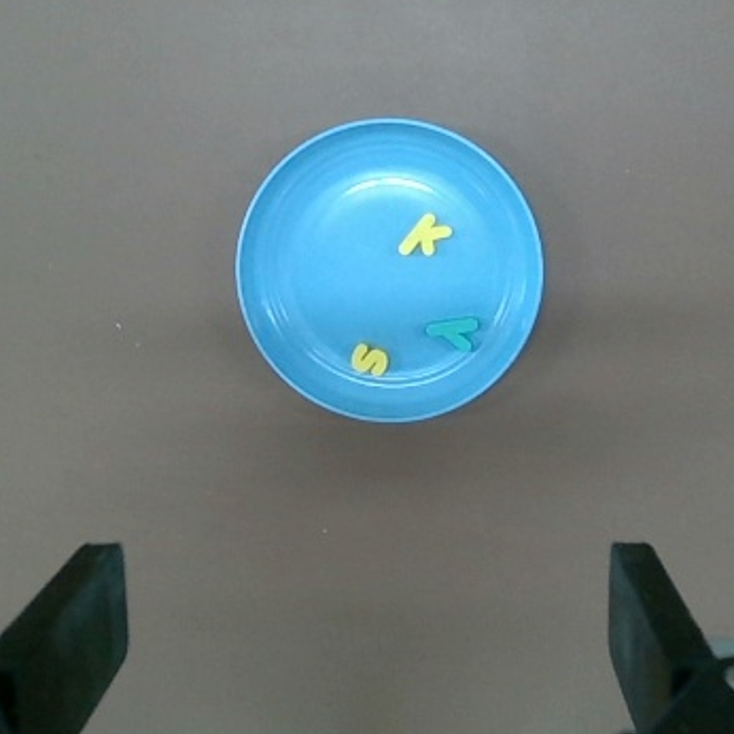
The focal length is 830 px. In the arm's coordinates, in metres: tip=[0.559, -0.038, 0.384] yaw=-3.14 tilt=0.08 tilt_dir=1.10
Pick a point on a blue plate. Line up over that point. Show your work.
Blue plate: at (389, 253)
Going straight down, the gripper lands at: (427, 255)
Offset right in the image ≈ -0.025 m
Offset up in the image ≈ 0.001 m
Image right, in the arm's axes = (cos(yaw), sin(yaw)) = (cos(-3.14), sin(-3.14)) = (-1.000, -0.002)
Image up, in the arm's axes = (-sin(yaw), cos(yaw)) = (0.002, -1.000)
Move = offset right · image right + offset up · image up = -0.025 · (-1.000, -0.002) + 0.001 · (0.002, -1.000) = (0.025, -0.001) m
Target = tip + move = (0.559, -0.038) + (0.025, -0.001) = (0.584, -0.039) m
Length of the move = √(0.025² + (-0.001)²) = 0.025 m
Lined up before the move (within 0.02 m)? 0.025 ≥ 0.02, so no
